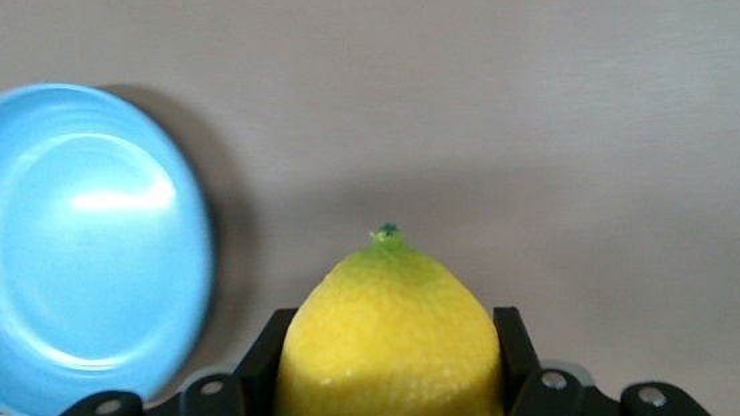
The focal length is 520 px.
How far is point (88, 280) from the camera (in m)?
0.31
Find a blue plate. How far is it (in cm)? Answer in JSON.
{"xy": [109, 246], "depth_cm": 30.3}
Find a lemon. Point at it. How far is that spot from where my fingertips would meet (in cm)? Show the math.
Where the fingertips would meet: pixel (397, 327), depth ~ 16.4 cm
Lemon: pixel (391, 356), depth ~ 12.2 cm
Forward = object depth - fingertip depth = 12.2 - 16.4 = -4.2 cm
Right of the fingertips ~ 0.1 cm
Down from the fingertips ~ -0.8 cm
Distance = sqrt(forward**2 + right**2 + down**2) = sqrt((-4.2)**2 + 0.1**2 + (-0.8)**2) = 4.3 cm
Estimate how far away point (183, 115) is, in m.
0.30
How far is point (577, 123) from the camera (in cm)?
26.4
